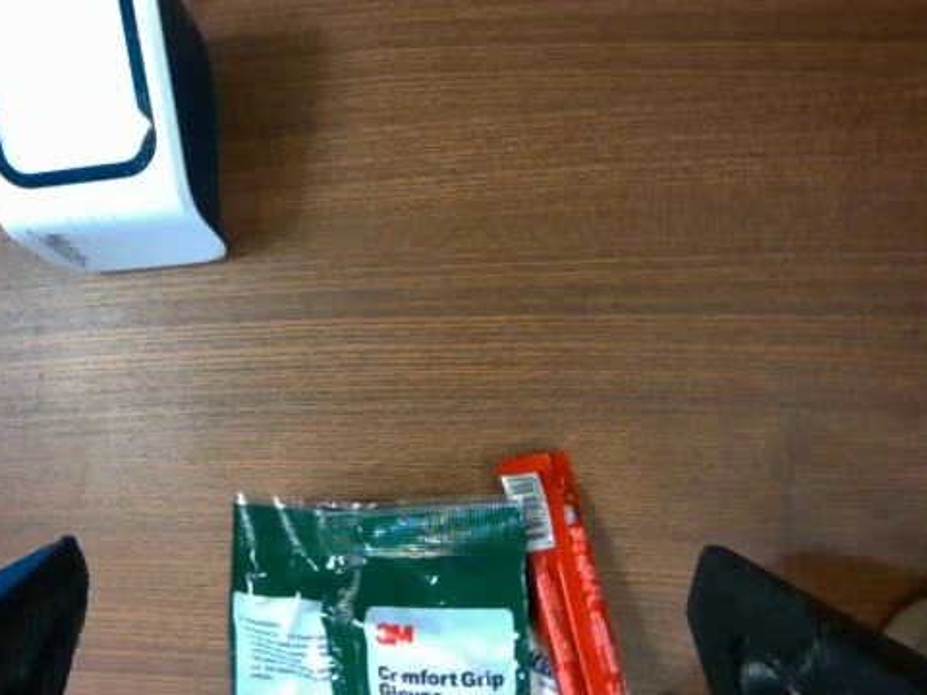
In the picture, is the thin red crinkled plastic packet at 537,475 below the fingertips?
no

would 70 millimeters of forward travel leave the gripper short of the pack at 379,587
yes

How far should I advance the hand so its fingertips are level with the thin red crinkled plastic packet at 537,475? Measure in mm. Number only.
151

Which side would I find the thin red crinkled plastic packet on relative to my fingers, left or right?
right

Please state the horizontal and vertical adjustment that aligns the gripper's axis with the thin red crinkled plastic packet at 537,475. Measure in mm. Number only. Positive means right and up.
[63, -92]

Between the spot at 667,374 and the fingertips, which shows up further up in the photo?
the spot at 667,374

